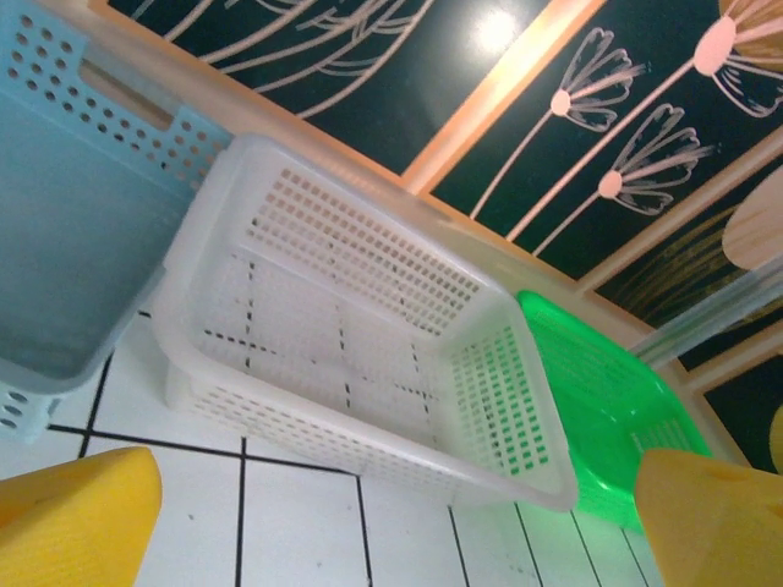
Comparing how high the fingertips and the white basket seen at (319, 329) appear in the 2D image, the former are lower.
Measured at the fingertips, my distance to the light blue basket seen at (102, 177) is 427 mm.
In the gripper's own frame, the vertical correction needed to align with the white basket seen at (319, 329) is 166 mm down.
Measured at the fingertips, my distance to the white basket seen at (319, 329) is 384 mm.
